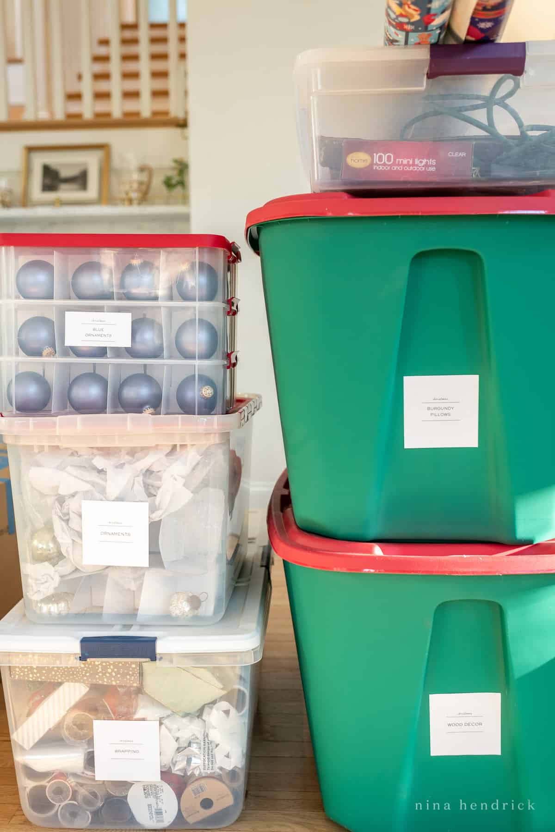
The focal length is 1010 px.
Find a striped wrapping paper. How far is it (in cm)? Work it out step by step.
Position in the image: (49, 713)
Endpoints: (18, 742), (81, 684)
Apparent size = √((81 − 18)² + (742 − 684)²) = 86 px
Physical size ≈ 11.5 cm
Depth = focal length × physical size ÷ apparent size = 1010 × 11.5 ÷ 86 = 135.1 cm
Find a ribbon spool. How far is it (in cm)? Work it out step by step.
Position in the image: (205, 798)
Endpoints: (181, 811), (228, 787)
Apparent size = √((228 − 181)² + (811 − 787)²) = 53 px
Physical size ≈ 7.1 cm
Depth = focal length × physical size ÷ apparent size = 1010 × 7.1 ÷ 53 = 135.3 cm
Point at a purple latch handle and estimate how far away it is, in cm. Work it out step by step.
Position in the image: (477, 59)
Endpoints: (429, 61), (525, 58)
Apparent size = √((525 − 429)² + (61 − 58)²) = 96 px
Physical size ≈ 12.1 cm
Depth = focal length × physical size ÷ apparent size = 1010 × 12.1 ÷ 96 = 127.3 cm
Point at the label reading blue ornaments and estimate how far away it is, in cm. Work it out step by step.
Position in the image: (98, 328)
Endpoints: (66, 329), (130, 328)
Apparent size = √((130 − 66)² + (329 − 328)²) = 64 px
Physical size ≈ 8.7 cm
Depth = focal length × physical size ÷ apparent size = 1010 × 8.7 ÷ 64 = 137.3 cm
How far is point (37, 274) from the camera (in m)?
1.377
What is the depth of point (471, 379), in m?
1.290
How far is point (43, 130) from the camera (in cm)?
411.6
